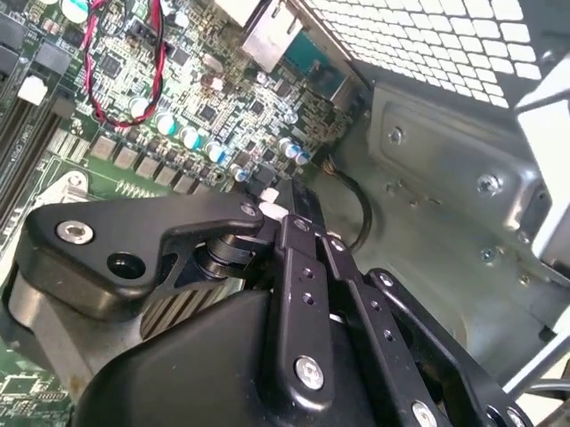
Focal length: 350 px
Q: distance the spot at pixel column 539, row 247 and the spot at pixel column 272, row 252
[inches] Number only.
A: 3.2
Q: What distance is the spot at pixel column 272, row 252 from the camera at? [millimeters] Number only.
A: 115
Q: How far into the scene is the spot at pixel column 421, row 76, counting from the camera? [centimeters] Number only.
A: 11.9
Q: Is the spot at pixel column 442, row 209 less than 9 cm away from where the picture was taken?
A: no
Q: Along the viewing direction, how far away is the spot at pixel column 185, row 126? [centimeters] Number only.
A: 17.1
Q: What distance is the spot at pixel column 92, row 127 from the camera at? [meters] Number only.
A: 0.153
